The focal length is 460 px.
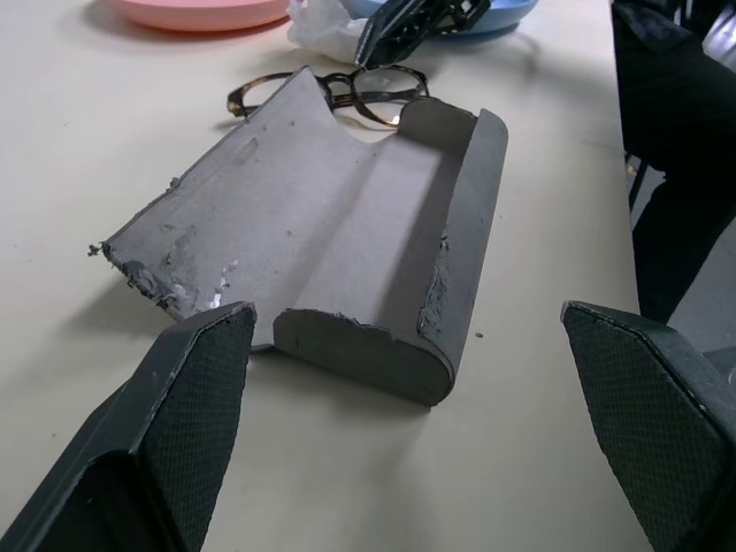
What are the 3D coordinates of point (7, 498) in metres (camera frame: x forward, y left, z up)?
(0.125, 0.101, -0.062)

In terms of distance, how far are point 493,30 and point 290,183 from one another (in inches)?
12.09

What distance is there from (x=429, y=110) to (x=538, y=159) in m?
0.075

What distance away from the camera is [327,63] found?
0.344 metres

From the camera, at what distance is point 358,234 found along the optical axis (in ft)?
0.660

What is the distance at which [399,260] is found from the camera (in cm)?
19.2

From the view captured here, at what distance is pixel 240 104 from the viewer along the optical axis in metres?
0.294

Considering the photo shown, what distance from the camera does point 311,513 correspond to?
0.123 metres

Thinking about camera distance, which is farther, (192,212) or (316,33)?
(316,33)

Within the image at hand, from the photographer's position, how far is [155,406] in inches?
2.37

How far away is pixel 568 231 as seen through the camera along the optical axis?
21.6 cm

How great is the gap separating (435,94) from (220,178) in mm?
186

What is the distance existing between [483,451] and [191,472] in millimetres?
96

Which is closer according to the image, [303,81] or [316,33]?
[303,81]

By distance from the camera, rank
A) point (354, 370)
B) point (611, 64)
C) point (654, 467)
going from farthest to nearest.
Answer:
1. point (611, 64)
2. point (354, 370)
3. point (654, 467)

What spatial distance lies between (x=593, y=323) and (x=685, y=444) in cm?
3.0

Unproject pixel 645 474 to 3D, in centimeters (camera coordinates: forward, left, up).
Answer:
(7.2, -4.4, -3.1)

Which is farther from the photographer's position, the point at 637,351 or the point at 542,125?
the point at 542,125

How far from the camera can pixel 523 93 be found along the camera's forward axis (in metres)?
0.324

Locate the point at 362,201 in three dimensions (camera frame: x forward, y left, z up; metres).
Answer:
(0.217, 0.003, 0.037)

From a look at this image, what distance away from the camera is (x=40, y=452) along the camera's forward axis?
0.134 metres

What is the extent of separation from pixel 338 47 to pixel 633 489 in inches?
13.07

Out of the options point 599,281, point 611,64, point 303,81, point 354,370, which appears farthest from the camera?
point 611,64
